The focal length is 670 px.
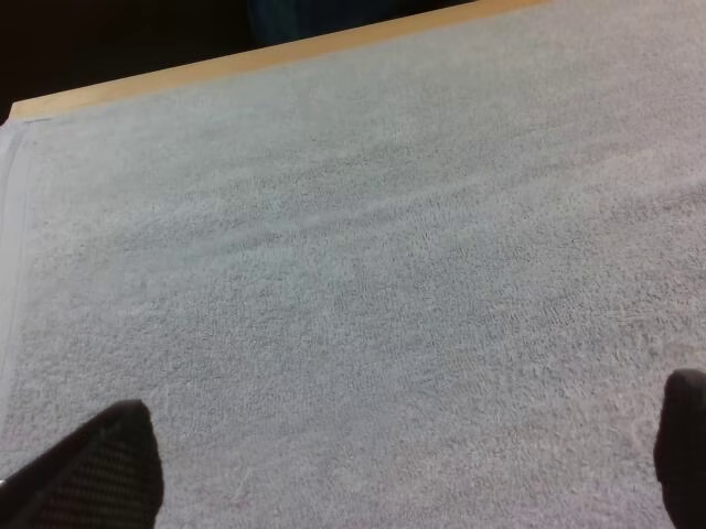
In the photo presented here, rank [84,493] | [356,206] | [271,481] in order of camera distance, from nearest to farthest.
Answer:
[84,493], [271,481], [356,206]

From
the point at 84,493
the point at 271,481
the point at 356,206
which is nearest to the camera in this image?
the point at 84,493

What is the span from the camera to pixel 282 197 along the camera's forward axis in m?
0.38

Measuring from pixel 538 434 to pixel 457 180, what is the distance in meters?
0.15

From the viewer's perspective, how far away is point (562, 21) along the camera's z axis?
450mm

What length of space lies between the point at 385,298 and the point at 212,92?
8.62 inches

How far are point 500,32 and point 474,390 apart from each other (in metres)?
0.27

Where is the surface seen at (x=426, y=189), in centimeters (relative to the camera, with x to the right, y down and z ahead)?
(3.3, -4.8, 36.7)

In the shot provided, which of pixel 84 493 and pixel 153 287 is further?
pixel 153 287

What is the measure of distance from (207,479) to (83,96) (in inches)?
12.55

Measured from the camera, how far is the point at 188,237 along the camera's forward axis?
1.194 ft

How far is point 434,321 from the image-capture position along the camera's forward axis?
1.013 ft

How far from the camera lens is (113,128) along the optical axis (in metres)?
0.44

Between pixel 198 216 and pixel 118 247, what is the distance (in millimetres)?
45

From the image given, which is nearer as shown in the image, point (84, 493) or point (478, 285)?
point (84, 493)

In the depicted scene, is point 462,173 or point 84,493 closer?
point 84,493

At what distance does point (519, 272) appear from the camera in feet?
1.05

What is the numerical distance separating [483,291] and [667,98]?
0.17 m

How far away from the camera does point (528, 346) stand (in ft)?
0.97

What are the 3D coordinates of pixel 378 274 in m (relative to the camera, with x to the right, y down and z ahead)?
(0.006, -0.001, 0.331)

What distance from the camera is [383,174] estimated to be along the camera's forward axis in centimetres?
37.9

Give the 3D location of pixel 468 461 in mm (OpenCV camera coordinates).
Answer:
(40, 72, 263)

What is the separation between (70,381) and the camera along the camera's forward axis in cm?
30.9
